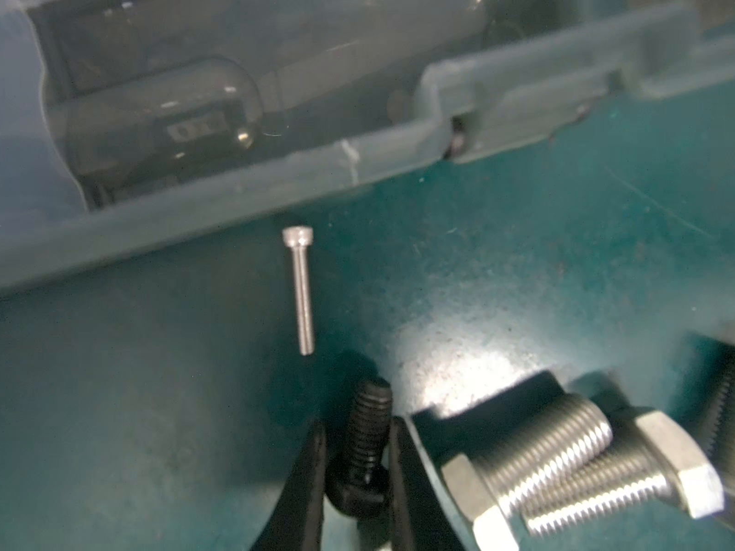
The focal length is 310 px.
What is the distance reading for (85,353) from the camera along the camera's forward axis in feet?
0.284

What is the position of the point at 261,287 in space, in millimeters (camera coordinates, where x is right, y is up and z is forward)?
(-31, -3, 90)

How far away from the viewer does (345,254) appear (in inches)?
3.60

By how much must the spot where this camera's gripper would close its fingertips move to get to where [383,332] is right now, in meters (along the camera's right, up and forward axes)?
(0.010, 0.032, 0.001)

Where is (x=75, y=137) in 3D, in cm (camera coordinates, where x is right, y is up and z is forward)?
(-7.6, 3.4, 7.6)

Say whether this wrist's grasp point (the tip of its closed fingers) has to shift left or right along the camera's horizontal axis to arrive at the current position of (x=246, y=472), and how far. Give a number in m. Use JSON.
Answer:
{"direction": "left", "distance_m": 0.033}

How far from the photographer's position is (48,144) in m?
0.074

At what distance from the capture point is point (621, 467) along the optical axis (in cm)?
9.0

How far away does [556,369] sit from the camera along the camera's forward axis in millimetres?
104

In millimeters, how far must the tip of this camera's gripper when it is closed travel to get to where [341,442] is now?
4

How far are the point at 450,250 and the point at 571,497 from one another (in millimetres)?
72

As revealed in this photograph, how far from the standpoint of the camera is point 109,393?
8.9cm

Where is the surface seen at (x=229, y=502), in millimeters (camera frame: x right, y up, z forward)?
(-44, -67, 98)

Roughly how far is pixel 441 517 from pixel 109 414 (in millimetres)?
96

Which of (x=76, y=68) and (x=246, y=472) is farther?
(x=246, y=472)

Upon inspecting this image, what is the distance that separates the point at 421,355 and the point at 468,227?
0.039 metres

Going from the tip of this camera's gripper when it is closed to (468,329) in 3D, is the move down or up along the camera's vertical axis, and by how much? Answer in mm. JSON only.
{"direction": "up", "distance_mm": 33}

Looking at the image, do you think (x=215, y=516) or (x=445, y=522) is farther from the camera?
(x=215, y=516)

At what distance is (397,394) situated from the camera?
0.325 feet

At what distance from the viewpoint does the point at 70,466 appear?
3.57 inches

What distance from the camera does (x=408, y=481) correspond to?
0.232 feet

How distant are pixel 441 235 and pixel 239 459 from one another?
90 mm

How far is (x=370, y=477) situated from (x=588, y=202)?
0.099 metres
